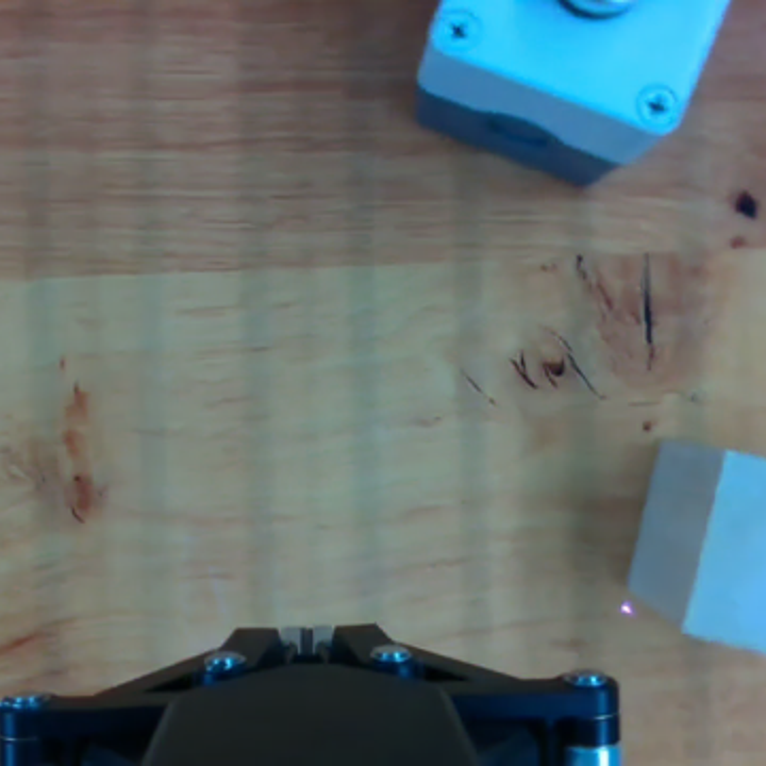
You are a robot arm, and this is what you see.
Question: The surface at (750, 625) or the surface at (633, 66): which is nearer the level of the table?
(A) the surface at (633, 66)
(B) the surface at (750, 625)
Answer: (B)

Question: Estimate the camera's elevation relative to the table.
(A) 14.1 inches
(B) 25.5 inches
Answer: (A)

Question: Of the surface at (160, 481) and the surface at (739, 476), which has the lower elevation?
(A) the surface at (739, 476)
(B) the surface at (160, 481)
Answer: (B)

